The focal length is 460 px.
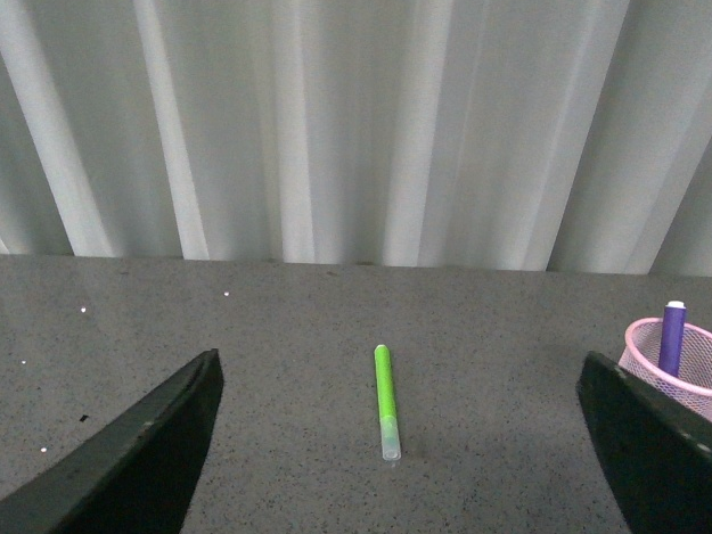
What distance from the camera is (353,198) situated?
2.060 feet

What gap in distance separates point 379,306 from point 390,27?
325 millimetres

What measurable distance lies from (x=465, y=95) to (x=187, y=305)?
0.425 meters

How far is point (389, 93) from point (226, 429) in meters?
0.417

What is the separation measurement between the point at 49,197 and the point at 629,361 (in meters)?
0.737

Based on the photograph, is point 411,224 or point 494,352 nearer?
point 494,352

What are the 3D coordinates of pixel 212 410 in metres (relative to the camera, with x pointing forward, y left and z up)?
(0.095, 0.030, -0.030)

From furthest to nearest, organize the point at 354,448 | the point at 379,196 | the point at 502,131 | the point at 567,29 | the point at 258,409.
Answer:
1. the point at 379,196
2. the point at 502,131
3. the point at 567,29
4. the point at 258,409
5. the point at 354,448

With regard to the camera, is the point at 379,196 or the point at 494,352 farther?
the point at 379,196

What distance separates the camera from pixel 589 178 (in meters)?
0.624

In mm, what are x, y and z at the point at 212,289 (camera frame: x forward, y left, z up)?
(595, 188, -30)

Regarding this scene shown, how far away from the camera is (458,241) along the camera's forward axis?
0.674 meters

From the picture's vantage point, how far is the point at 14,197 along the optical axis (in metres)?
0.629

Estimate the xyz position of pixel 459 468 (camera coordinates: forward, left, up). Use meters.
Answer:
(0.380, -0.088, -0.170)

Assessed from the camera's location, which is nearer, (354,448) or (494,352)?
(354,448)

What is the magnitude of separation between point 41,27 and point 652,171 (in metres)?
0.738

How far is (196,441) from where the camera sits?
8.7 centimetres

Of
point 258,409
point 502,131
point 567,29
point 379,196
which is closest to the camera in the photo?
point 258,409

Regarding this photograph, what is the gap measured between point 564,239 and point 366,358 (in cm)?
38.0

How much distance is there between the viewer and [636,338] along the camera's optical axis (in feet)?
1.334

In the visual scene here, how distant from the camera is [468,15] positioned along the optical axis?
19.43 inches

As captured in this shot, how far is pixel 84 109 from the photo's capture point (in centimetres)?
55.5

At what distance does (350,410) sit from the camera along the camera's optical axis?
1.410ft
